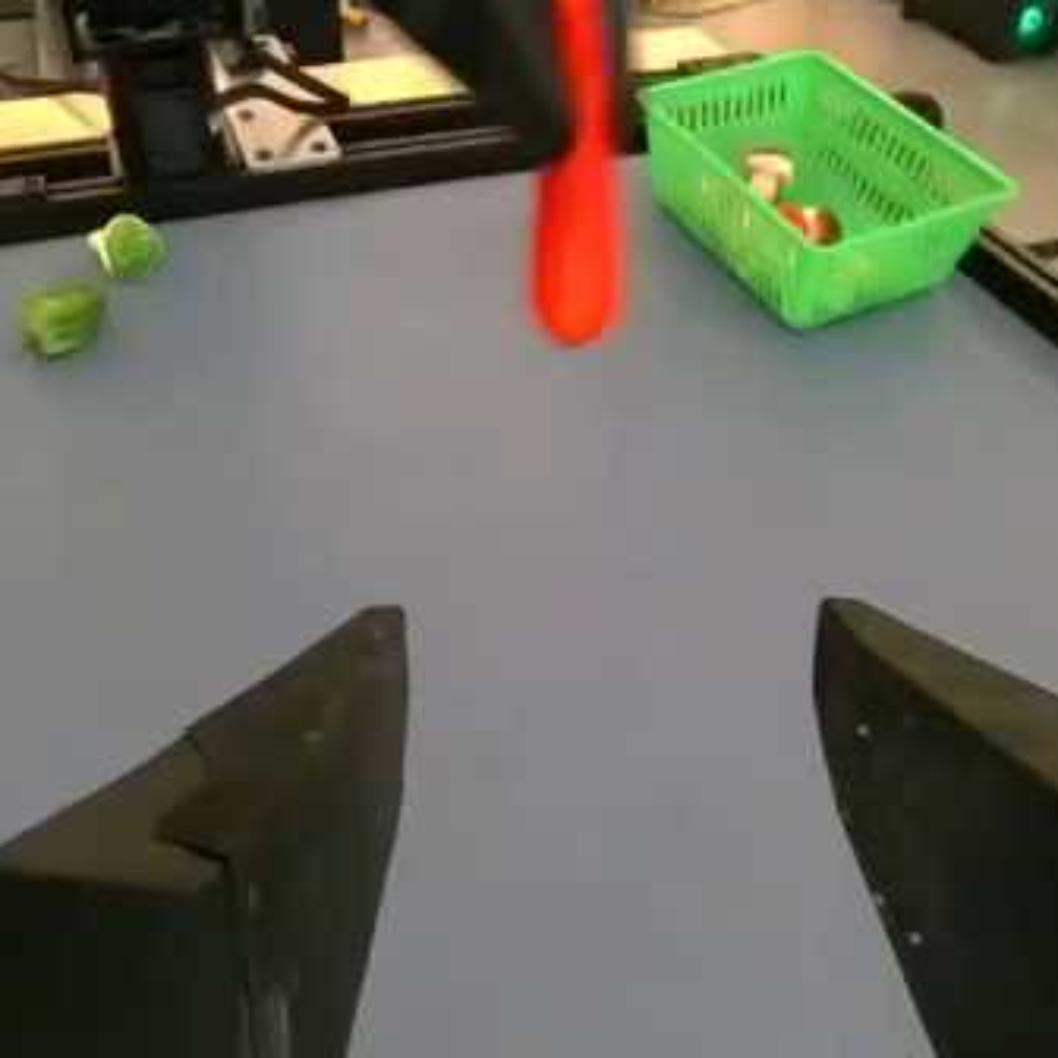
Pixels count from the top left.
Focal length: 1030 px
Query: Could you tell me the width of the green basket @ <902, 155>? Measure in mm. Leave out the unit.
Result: 160
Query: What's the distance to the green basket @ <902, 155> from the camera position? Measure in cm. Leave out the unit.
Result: 49.4
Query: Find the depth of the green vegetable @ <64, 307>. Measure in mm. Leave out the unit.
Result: 435
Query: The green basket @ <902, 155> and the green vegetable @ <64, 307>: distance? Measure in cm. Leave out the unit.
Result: 39.5
